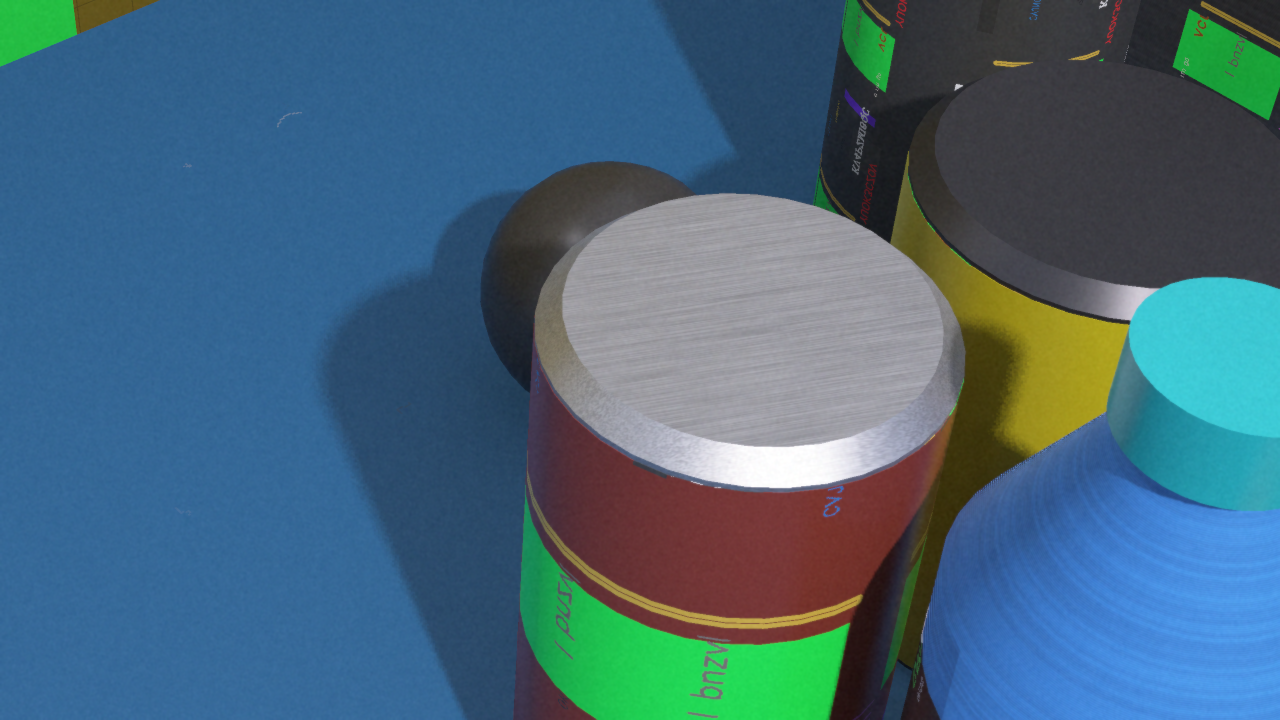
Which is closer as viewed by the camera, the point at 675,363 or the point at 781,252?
the point at 675,363

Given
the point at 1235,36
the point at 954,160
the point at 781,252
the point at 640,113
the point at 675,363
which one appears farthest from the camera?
the point at 640,113

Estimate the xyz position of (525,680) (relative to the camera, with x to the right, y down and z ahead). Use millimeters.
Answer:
(-20, 55, 368)

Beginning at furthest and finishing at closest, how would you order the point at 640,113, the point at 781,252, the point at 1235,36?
1. the point at 640,113
2. the point at 1235,36
3. the point at 781,252

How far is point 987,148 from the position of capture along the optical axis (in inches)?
14.99

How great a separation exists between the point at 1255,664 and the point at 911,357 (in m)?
0.070

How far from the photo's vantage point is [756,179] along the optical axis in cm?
55.0

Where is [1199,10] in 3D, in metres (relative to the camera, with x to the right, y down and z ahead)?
(0.138, -0.086, 0.531)

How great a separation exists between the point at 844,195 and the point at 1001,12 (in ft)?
0.221

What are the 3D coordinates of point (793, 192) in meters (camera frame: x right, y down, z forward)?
(0.039, -0.043, 0.547)

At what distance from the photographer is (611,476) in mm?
313

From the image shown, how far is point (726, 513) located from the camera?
12.11 inches

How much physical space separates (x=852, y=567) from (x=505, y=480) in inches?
6.14

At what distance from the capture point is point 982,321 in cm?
36.8

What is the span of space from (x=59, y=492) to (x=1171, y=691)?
25.9 cm

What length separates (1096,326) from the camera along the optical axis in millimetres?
357

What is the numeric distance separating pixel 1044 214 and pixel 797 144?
199mm

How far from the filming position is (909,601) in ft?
1.150

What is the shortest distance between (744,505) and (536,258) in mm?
151

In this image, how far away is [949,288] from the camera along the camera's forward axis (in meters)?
0.371

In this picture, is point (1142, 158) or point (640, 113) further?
point (640, 113)

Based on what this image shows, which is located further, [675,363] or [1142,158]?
[1142,158]

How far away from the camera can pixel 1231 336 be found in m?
0.274
